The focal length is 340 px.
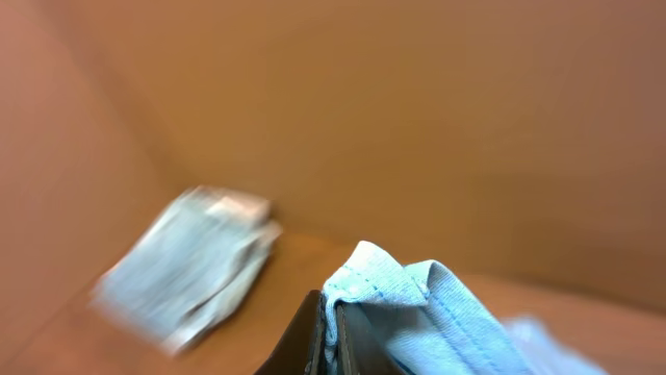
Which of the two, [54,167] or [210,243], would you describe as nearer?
[210,243]

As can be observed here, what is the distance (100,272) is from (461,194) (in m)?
0.808

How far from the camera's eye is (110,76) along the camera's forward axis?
661 mm

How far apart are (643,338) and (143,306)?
707mm

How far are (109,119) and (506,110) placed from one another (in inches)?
31.75

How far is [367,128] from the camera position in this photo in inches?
16.57

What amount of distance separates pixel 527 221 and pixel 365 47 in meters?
0.275

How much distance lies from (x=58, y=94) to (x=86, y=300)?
0.442m

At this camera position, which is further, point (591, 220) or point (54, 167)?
point (54, 167)

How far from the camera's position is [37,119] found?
65.8 centimetres

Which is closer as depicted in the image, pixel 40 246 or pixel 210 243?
pixel 210 243

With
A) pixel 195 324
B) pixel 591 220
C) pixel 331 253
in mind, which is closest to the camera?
pixel 591 220

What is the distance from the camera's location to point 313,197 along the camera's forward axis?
0.588 m

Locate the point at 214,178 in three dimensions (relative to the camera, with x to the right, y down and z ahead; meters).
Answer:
(-0.250, -0.016, 0.732)

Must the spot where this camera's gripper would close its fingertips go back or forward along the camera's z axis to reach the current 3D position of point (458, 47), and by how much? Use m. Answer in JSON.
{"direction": "forward", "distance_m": 0.209}

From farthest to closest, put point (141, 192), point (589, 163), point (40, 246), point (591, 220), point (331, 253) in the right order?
point (141, 192) → point (40, 246) → point (331, 253) → point (591, 220) → point (589, 163)

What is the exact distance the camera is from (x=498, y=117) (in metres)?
0.329

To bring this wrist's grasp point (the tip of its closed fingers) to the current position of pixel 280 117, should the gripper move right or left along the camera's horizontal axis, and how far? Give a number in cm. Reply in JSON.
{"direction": "left", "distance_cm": 7.2}

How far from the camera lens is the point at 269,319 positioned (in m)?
0.554

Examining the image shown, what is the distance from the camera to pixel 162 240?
26.76 inches

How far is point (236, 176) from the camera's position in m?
0.678

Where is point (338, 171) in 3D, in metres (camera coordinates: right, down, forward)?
(0.013, -0.022, 0.505)

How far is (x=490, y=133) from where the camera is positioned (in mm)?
346

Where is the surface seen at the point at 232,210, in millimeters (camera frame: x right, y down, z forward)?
(-210, 53, 728)

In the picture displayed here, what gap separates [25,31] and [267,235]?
595 millimetres

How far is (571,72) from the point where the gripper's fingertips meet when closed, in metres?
0.296

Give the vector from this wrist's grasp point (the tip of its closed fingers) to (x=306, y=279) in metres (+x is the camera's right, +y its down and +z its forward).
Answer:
(-0.041, 0.129, 0.496)
